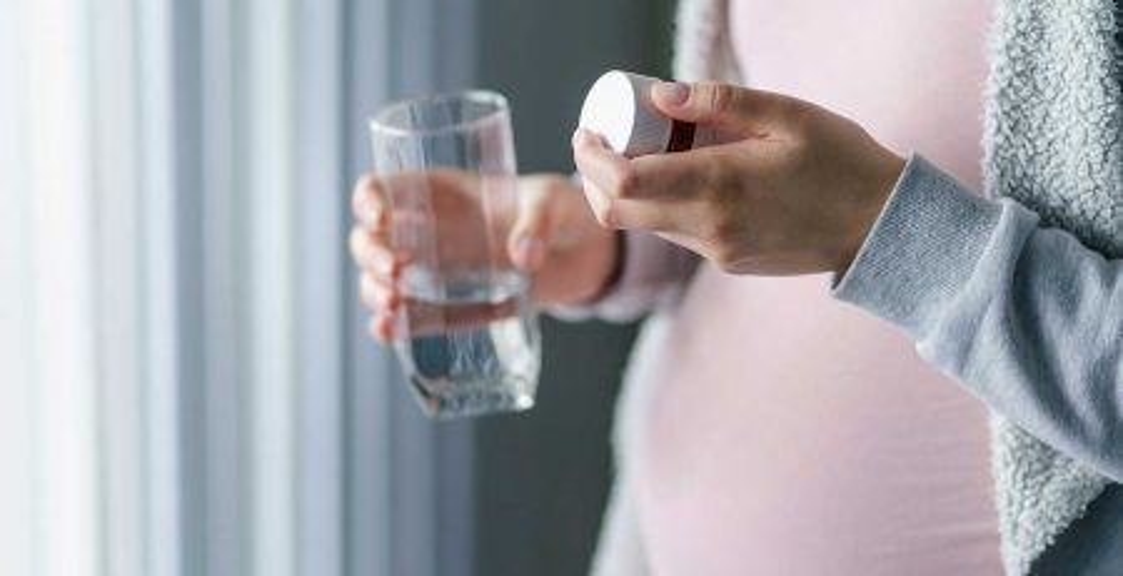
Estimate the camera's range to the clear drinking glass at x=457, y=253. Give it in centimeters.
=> Approx. 112.0 centimeters
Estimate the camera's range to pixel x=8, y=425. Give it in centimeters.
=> Approx. 113.1 centimeters
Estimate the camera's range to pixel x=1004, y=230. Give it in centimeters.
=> Approx. 90.3 centimeters
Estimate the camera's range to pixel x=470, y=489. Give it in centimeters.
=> Approx. 150.2 centimeters
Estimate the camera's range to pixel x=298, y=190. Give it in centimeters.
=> Approx. 128.2 centimeters
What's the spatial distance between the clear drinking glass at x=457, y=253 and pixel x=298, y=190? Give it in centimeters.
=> Approx. 18.8 centimeters
